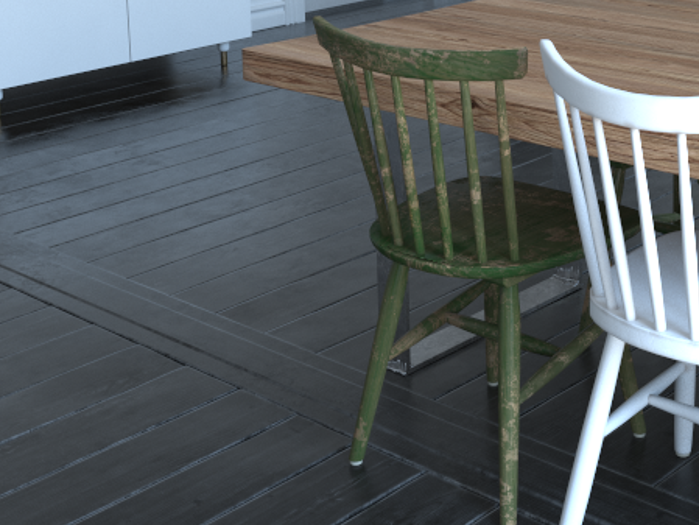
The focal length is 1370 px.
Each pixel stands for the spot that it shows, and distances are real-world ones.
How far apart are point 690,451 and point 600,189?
61.4 inches

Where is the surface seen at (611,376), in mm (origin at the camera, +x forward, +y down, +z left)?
(2203, 178, -412)

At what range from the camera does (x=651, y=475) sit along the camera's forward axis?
99.5 inches

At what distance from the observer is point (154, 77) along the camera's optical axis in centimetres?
564

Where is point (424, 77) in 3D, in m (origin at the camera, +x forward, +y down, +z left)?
(2.16, -0.29, -0.12)

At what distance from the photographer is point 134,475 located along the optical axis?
2.65m

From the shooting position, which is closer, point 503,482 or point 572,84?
point 572,84

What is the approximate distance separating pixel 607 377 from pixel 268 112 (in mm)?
2998

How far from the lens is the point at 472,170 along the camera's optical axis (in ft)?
7.26

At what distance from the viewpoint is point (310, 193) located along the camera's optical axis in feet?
13.5

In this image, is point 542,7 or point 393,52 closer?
point 393,52

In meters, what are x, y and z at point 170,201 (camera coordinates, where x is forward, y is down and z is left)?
(4.12, -0.18, 0.52)

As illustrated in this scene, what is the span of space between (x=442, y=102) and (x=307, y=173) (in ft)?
6.65

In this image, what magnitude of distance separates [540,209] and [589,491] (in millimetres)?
528

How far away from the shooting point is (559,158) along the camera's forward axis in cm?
327

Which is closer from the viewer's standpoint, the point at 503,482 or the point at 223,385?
the point at 503,482

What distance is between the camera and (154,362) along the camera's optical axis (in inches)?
122

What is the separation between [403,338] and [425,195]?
0.27 m

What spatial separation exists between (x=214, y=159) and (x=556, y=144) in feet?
8.12

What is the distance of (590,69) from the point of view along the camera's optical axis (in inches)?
94.7

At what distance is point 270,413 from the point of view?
284 cm

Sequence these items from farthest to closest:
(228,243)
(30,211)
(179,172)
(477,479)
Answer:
(179,172)
(30,211)
(228,243)
(477,479)

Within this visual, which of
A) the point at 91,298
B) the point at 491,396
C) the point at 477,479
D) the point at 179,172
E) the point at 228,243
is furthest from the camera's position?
the point at 179,172
